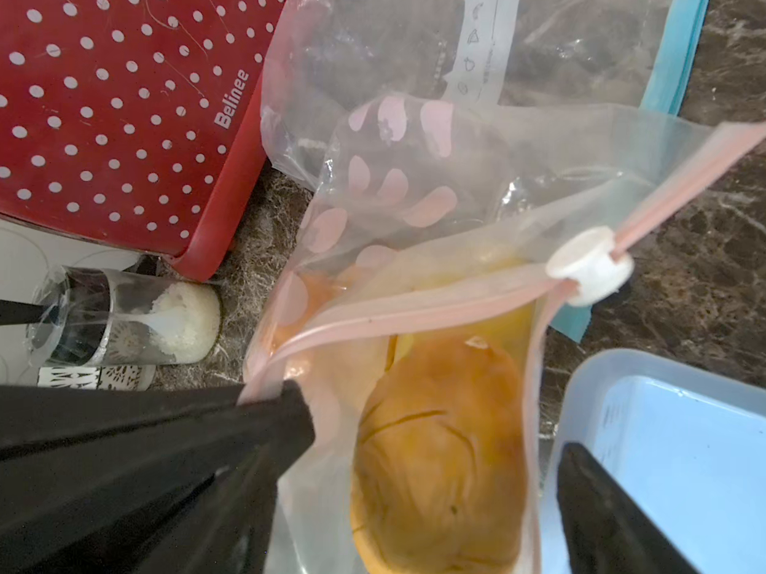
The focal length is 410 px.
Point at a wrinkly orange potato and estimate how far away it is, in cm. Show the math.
Position in the image: (438, 479)
Edges: (354, 466), (524, 466)
Size in the image = 524 − 354 = 170 px
Actual size ≈ 4.2 cm
Depth = focal length × actual size ÷ size in the image = 410 × 4.2 ÷ 170 = 10.1 cm
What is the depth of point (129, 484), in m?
0.08
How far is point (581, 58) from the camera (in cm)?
23.5
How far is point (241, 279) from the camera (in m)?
0.35
